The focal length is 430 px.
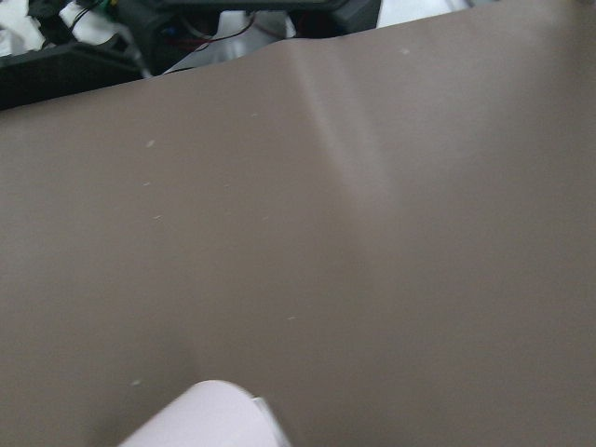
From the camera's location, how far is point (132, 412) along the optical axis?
14.12 inches

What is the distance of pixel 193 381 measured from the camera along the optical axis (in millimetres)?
362

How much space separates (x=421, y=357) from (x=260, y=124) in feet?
0.853

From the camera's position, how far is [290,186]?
0.406m

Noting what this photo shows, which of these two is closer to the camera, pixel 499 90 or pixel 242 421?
pixel 242 421

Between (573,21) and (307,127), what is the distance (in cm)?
29.4

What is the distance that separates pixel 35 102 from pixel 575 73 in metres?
0.547

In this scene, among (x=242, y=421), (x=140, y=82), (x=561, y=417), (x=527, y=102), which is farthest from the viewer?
(x=140, y=82)

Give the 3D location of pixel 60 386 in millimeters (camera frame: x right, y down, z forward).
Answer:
(-202, 136, 368)

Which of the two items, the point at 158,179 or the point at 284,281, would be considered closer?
the point at 284,281

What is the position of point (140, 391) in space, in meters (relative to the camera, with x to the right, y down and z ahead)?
(-0.133, 0.139, 0.363)

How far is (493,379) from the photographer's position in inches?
13.70

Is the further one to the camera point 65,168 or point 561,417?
point 65,168

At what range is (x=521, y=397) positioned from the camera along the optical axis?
0.343 meters

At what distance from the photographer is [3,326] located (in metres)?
0.386

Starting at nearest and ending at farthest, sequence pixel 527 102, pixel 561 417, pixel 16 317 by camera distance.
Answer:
pixel 561 417, pixel 16 317, pixel 527 102

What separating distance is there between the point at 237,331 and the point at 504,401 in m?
0.222

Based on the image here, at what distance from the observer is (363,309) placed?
37.0cm

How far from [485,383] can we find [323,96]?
0.967 feet

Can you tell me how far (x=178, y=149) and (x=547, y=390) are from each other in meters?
0.386

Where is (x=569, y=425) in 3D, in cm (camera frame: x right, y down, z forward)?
(21.1, 15.5, 33.5)

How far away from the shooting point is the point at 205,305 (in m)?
0.380

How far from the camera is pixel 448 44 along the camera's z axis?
440 millimetres
